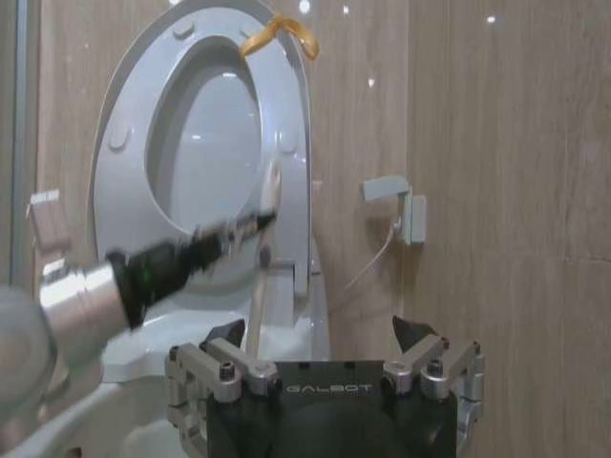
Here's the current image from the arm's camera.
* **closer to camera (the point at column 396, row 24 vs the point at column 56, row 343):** The point at column 56, row 343
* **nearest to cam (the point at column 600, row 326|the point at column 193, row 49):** The point at column 600, row 326
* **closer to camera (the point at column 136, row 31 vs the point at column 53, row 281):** The point at column 53, row 281
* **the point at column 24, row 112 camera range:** 82.7 centimeters
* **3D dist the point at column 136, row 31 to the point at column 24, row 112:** 33.8 centimeters
